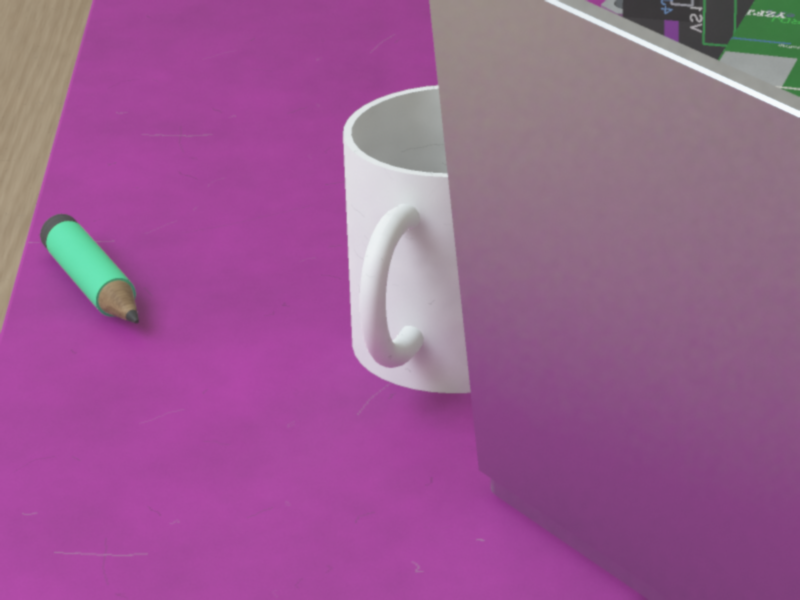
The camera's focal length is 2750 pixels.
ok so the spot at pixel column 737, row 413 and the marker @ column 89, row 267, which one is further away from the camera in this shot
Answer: marker @ column 89, row 267
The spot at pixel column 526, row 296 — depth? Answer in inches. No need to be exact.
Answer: 36
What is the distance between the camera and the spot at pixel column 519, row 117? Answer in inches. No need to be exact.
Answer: 35
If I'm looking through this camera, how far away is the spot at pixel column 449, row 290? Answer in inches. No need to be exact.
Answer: 41
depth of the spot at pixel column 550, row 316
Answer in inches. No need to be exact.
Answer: 36
